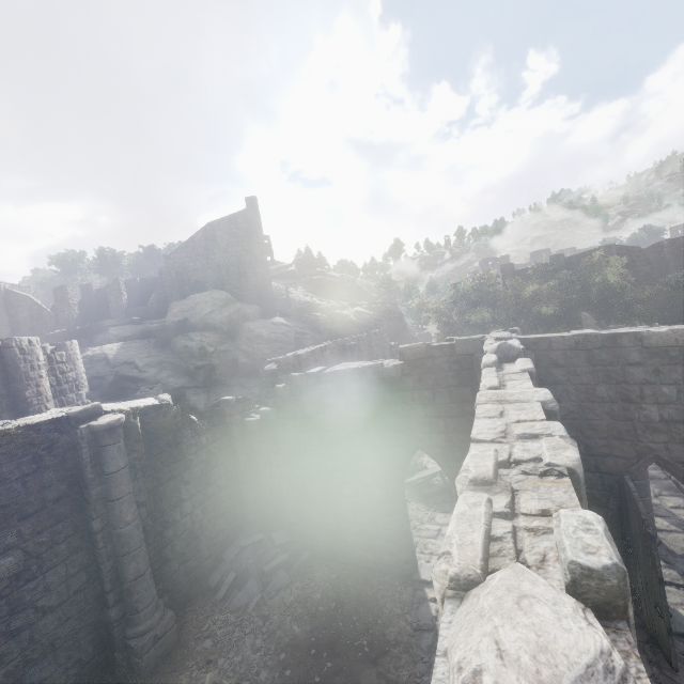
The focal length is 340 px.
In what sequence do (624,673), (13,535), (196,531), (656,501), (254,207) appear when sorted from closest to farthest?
(624,673) → (13,535) → (196,531) → (656,501) → (254,207)

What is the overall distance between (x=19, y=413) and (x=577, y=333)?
60.0 ft

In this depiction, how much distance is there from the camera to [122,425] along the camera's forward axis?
860cm

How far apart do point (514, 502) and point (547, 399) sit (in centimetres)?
198

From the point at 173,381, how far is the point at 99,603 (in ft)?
65.7

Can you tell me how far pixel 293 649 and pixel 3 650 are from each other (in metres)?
5.84

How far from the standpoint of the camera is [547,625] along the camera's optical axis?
1.06m

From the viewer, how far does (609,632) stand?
1146 mm

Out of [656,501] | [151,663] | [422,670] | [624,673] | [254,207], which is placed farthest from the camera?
[254,207]

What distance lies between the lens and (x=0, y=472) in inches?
267

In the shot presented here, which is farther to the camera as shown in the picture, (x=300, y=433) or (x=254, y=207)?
(x=254, y=207)

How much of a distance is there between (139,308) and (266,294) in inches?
503

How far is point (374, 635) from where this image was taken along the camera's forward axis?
338 inches

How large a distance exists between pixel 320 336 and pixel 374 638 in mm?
26446

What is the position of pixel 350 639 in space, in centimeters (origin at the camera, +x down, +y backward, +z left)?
(730, -839, -20)

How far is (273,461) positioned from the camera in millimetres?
12070

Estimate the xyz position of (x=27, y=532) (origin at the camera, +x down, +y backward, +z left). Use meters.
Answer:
(3.97, -7.12, 6.55)

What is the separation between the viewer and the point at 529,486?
2057 mm

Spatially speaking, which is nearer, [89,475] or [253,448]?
[89,475]

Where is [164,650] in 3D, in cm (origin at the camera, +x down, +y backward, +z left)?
(762, -845, 440)

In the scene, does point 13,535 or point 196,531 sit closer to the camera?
point 13,535

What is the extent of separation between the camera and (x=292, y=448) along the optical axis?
11648mm

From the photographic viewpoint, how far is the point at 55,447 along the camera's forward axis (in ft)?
25.0
